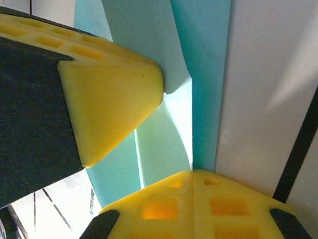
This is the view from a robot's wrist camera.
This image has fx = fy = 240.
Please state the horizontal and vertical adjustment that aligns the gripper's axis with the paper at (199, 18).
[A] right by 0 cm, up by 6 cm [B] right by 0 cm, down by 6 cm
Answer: [A] right by 0 cm, up by 6 cm
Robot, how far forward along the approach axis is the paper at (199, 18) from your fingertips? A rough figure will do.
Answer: 2 cm
